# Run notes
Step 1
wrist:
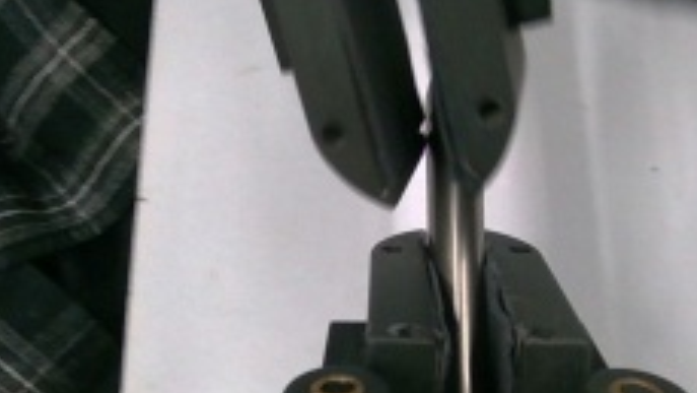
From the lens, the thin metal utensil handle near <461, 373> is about 8.1 centimetres away.
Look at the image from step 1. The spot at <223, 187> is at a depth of 17.5 centimetres.
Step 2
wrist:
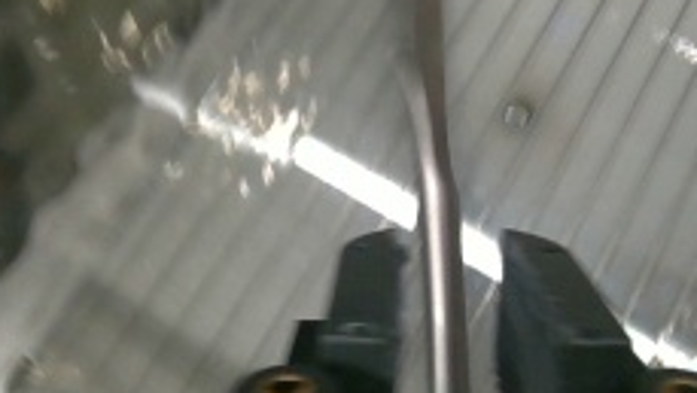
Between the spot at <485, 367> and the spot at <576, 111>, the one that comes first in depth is the spot at <485, 367>.
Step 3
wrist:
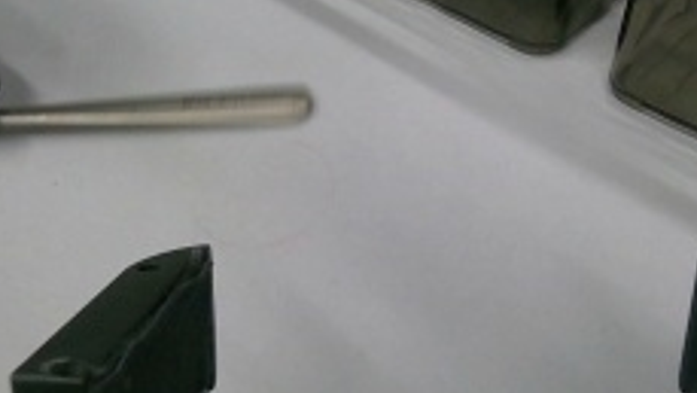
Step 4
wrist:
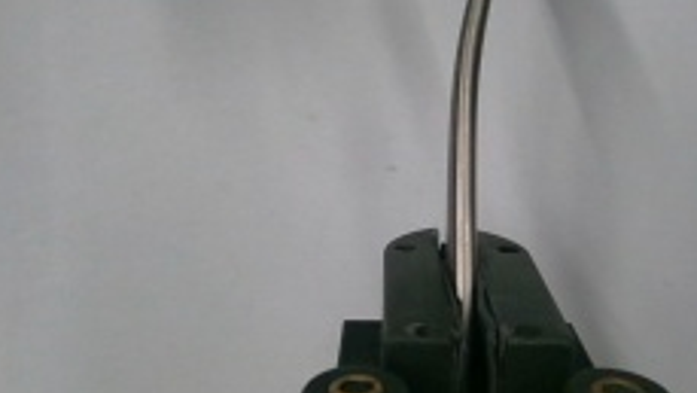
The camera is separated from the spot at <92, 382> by 13.5 centimetres.
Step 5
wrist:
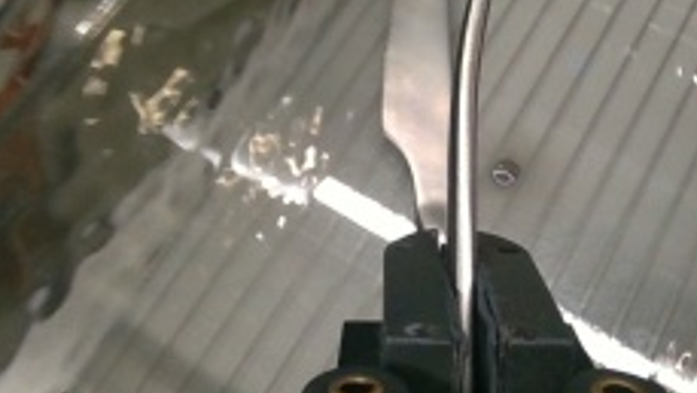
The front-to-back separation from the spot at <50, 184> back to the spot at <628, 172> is 3.0 centimetres.
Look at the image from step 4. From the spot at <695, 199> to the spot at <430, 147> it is 5.4 centimetres.
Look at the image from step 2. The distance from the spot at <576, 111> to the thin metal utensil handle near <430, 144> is 4.0 centimetres.
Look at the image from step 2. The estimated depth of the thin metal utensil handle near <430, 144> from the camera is 17.1 centimetres.
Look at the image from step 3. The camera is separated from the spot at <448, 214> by 16.9 centimetres.
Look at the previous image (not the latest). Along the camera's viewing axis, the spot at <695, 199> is 12.7 centimetres out.
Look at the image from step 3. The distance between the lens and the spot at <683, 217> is 16.2 centimetres.
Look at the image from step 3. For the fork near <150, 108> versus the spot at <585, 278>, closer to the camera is the spot at <585, 278>.
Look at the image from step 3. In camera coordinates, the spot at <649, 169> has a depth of 17.3 centimetres.
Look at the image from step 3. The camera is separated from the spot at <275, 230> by 17.1 centimetres.
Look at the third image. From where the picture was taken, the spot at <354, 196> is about 17.7 centimetres away.
